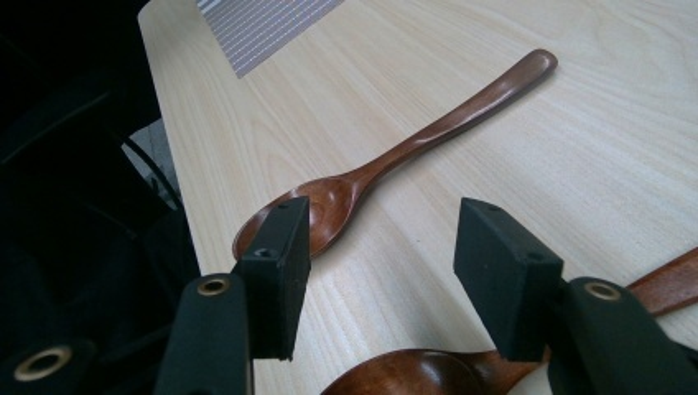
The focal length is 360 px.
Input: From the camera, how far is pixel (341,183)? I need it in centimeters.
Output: Close to 17.8 cm.
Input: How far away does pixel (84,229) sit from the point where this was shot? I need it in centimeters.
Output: Depth: 37.2 cm.
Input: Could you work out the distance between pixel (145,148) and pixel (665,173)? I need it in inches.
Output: About 69.3 in.
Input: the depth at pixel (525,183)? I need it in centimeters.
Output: Somewhere near 15.4 cm.
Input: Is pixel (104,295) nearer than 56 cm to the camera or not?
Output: Yes.
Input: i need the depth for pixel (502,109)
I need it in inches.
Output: About 6.9 in from the camera.
